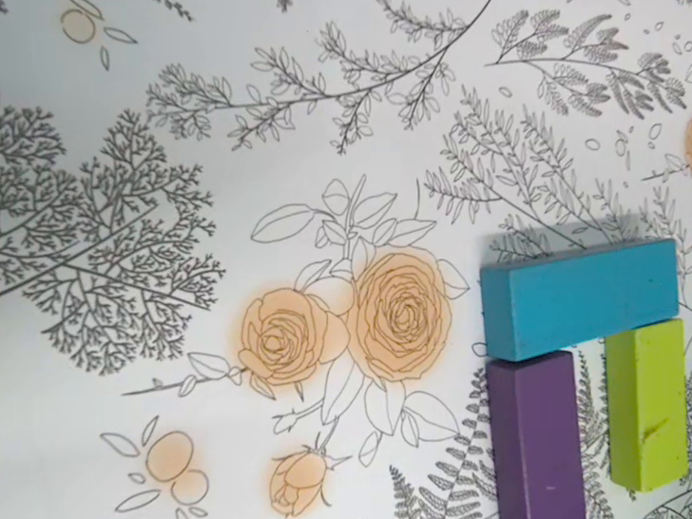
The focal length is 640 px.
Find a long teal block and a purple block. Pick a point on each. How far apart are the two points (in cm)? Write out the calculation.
Long teal block: at (570, 299), depth ≈ 22.2 cm
Purple block: at (526, 386), depth ≈ 21.2 cm
Gap across the image ≈ 3.2 cm
Depth gap = 22.2 - 21.2 = 1.0 cm
Total distance = √(gap across the image² + depth gap²) = √(3.2² + 1.0²) = 3.4 cm
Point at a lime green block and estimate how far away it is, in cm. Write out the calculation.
Location: (646, 378)
Edge pixels: (643, 327), (650, 489)
Apparent span = √((650 - 643)² + (489 - 327)²) = 162 px
True span ≈ 5.9 cm
Depth = focal length · true span / apparent span = 640 · 5.9 / 162 = 23.3 cm
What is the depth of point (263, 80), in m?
0.18
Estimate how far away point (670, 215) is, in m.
0.27
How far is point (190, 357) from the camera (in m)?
0.17
